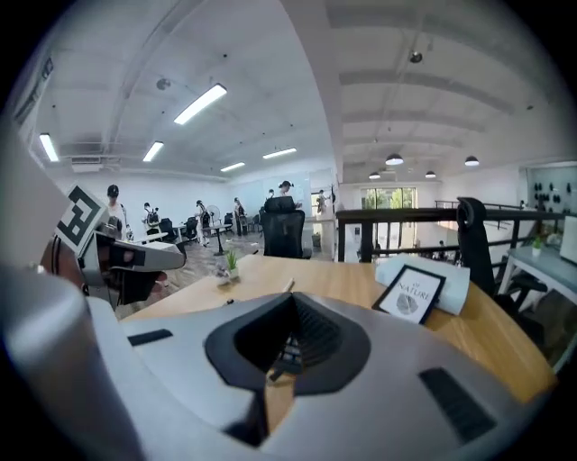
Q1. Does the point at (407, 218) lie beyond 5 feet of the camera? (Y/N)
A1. N.

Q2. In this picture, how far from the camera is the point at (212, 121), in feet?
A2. About 9.3 feet.

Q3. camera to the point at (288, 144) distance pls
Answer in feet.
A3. About 16.5 feet.

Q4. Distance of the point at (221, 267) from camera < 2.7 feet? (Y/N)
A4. Y.

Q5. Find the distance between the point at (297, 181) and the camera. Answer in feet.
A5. About 18.1 feet.

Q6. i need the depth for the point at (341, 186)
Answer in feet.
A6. About 22.2 feet.

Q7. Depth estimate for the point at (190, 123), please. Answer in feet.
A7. About 8.5 feet.

